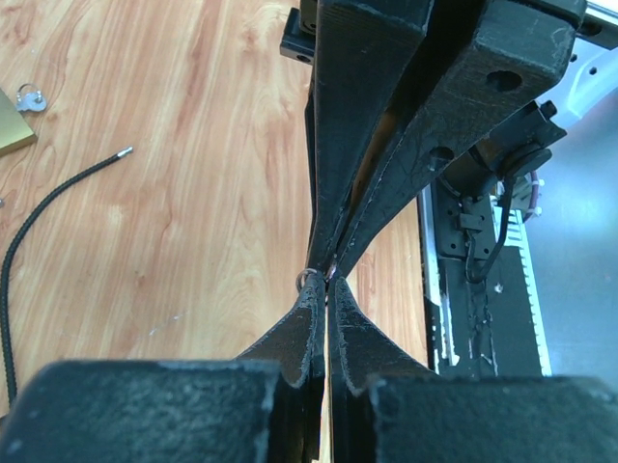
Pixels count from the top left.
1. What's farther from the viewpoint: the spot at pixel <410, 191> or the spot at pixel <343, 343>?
the spot at pixel <410, 191>
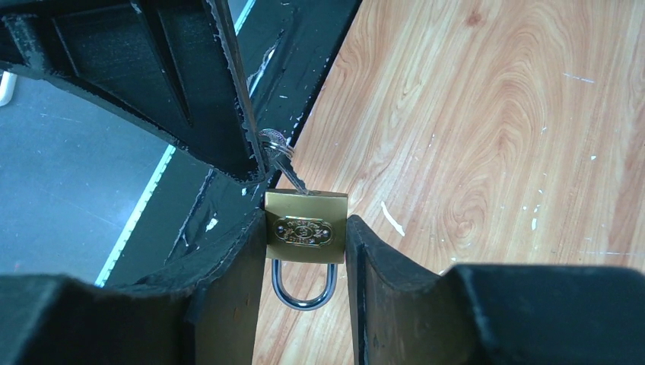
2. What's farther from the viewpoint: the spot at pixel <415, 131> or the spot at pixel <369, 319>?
the spot at pixel <415, 131>
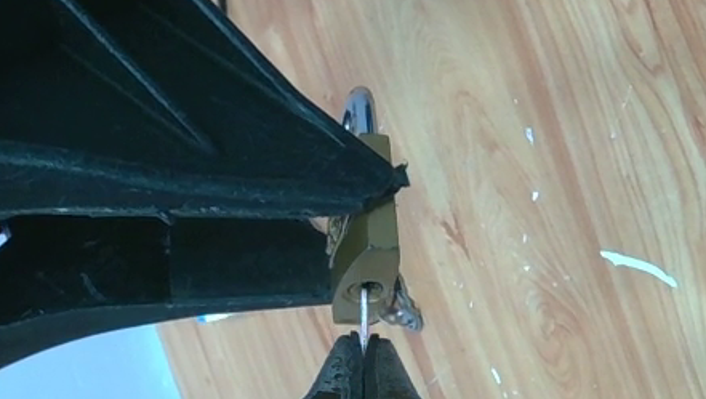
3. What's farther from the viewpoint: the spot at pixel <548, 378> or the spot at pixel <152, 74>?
the spot at pixel <548, 378>
